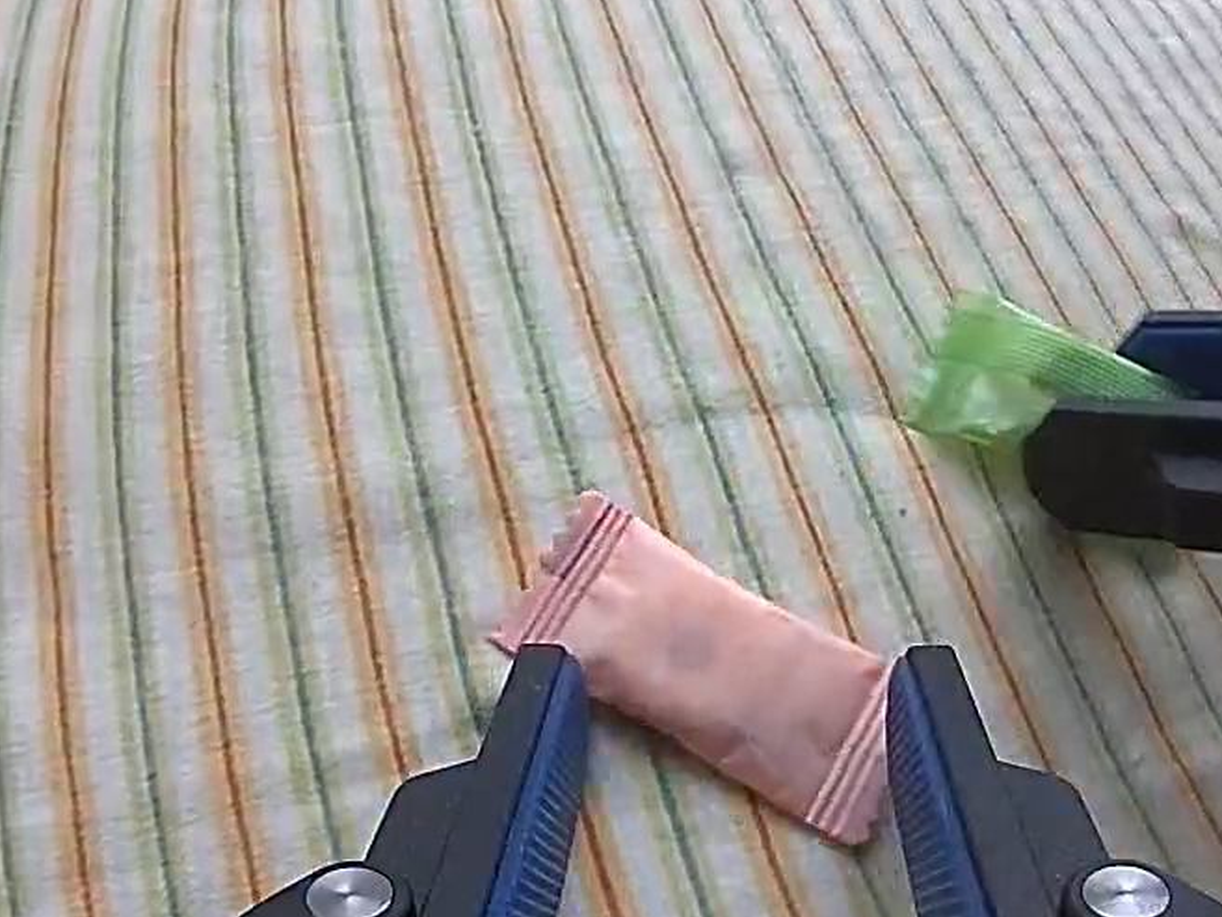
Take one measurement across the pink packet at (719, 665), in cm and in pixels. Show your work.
True span ≈ 2.0 cm
Opposite edges: (676, 740), (759, 597)
Apparent span = √((759 - 676)² + (740 - 597)²) = 165 px
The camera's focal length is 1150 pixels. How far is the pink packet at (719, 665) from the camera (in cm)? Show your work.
Distance = focal length · true span / apparent span = 1150 · 2.0 / 165 = 13.9 cm
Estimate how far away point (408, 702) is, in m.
0.122
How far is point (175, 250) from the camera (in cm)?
14.8
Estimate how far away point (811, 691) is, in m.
0.129
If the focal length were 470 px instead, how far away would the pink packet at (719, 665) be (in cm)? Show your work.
Distance = focal length · true span / apparent span = 470 · 2.0 / 165 = 5.7 cm
